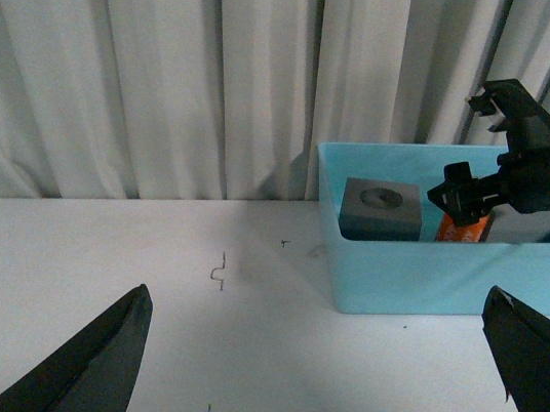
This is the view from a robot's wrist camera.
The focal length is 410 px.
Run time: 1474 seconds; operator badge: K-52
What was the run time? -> The run time was 1474 seconds.
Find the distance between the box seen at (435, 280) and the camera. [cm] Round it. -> around 41cm
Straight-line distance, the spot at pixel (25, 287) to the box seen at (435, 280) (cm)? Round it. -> around 46cm
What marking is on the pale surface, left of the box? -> A thin, dark, squiggly line
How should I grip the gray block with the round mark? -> By its opposite sides, from above
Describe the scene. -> A light blue open box holding gray blocks and something orange sits on a pale surface in front of light curtains. A person in a dark cap and jacket appears at the right, over the box. Two dark gripper fingers show at the lower edges.
